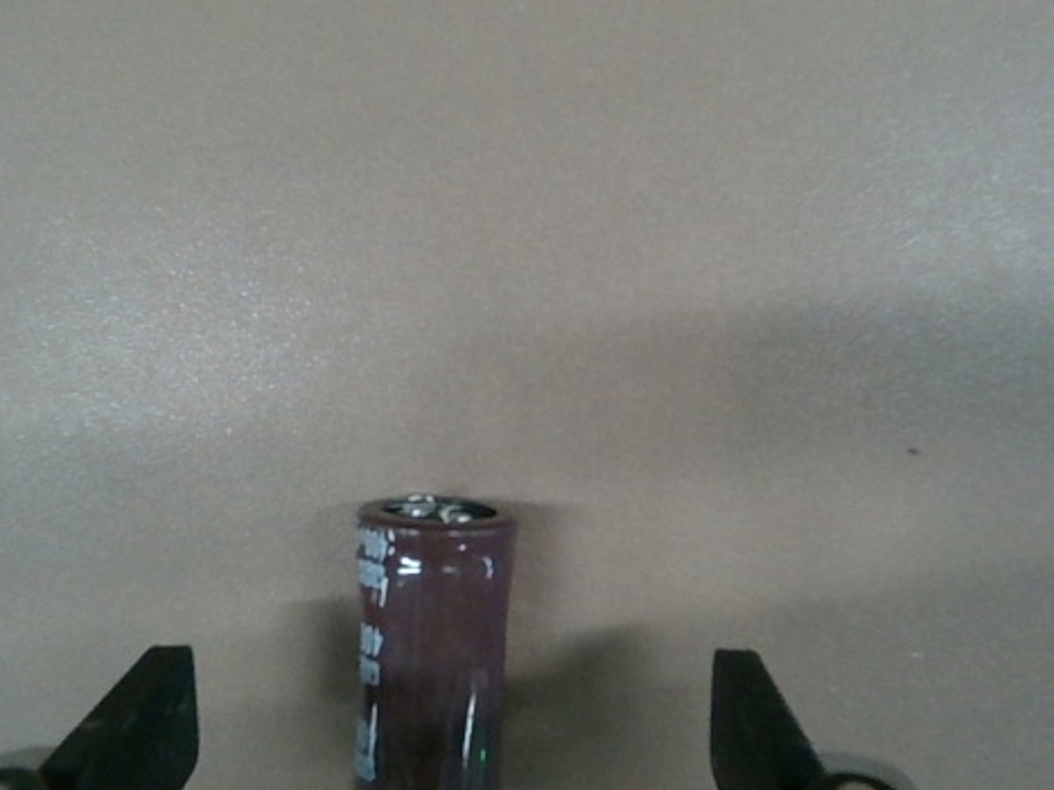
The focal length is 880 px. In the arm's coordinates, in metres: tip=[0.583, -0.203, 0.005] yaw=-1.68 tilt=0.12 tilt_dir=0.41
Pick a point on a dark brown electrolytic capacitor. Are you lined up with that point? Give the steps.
Dark brown electrolytic capacitor: pixel (429, 685)
Going straight down, the gripper lands at: (453, 697)
Error right in the image ≈ -0.002 m
Error up in the image ≈ 0.008 m
Image right, in the arm's axes = (cos(yaw), sin(yaw)) = (cos(-1.68), sin(-1.68)) = (-0.109, -0.994)
Image up, in the arm's axes = (-sin(yaw), cos(yaw)) = (0.994, -0.109)
Move = error right · image right + error up · image up = -0.002 · (-0.109, -0.994) + 0.008 · (0.994, -0.109) = (0.008, 0.001) m
Target = tip + move = (0.583, -0.203) + (0.008, 0.001) = (0.591, -0.202) m
Length of the move = √(0.008² + 0.001²) = 0.008 m
Lined up (within 0.02 m)? 0.008 < 0.02, so yes
